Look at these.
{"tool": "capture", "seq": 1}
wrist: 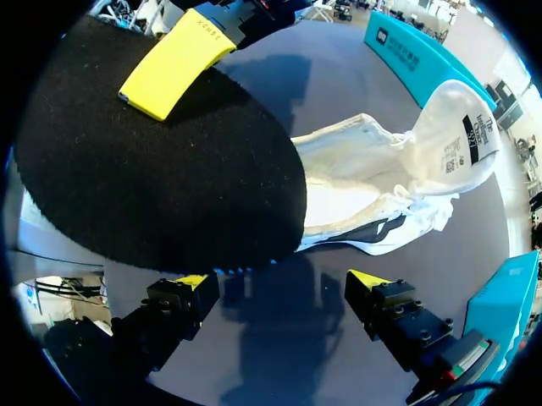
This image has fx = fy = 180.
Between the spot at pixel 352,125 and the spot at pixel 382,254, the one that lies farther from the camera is the spot at pixel 382,254.
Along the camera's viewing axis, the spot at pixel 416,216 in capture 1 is 14.0 cm out.
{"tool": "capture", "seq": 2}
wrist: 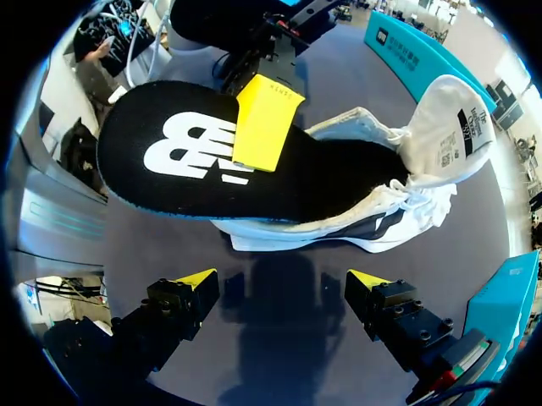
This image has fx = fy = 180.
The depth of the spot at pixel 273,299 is 17.6 cm.
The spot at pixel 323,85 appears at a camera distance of 26.3 cm.
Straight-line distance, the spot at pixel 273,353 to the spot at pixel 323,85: 41.8 cm.
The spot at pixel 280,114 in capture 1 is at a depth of 24.1 cm.
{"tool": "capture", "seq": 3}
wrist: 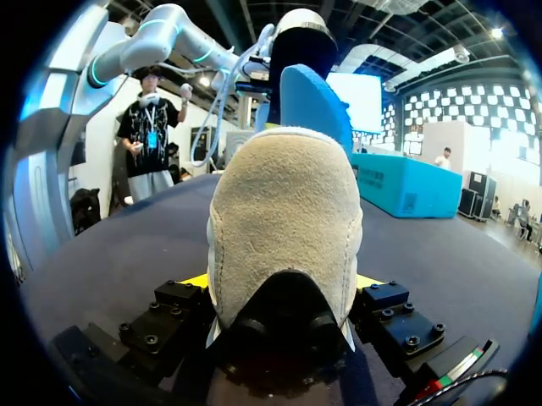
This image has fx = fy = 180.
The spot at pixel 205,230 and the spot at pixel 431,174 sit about 50.6 cm from each other.
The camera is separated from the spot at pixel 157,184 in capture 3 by 110.0 cm.
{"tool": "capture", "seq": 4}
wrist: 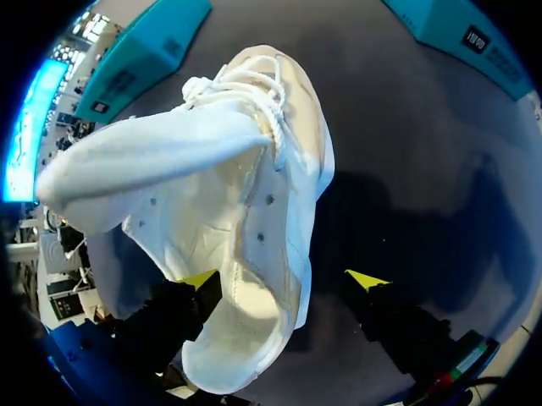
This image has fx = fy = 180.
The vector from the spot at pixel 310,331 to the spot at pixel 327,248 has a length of 10.1 cm.
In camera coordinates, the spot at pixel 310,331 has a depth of 16.3 cm.
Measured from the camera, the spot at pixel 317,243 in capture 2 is 19.1 cm away.
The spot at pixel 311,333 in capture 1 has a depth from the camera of 16.3 cm.
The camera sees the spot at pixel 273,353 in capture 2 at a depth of 15.6 cm.
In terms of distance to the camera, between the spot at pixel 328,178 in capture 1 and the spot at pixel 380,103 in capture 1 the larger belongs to the spot at pixel 380,103 in capture 1.
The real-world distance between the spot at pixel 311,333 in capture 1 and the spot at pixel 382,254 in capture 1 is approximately 12.5 cm.
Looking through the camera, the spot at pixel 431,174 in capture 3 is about 32.4 cm away.
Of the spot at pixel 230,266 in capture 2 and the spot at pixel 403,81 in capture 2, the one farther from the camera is the spot at pixel 403,81 in capture 2.
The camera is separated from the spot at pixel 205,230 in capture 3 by 25.1 cm.
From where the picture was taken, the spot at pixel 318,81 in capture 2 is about 26.6 cm away.
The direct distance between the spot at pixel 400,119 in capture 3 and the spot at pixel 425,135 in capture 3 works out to 117.6 cm.
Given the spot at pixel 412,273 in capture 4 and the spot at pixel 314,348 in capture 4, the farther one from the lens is the spot at pixel 314,348 in capture 4.
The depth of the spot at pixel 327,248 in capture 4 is 16.0 cm.
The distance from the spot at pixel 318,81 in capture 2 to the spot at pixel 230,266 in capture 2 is 33.5 cm.
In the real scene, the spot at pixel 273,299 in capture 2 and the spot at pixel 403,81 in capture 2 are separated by 51.8 cm, point to point.
